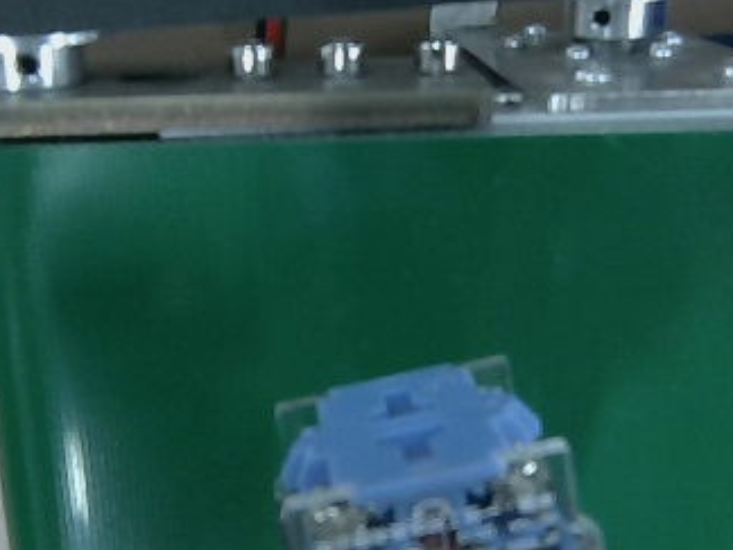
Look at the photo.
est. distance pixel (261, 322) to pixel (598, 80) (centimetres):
6.7
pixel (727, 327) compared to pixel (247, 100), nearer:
pixel (247, 100)
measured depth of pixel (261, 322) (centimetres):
16.4
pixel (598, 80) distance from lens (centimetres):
17.0
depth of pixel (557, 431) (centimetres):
17.9
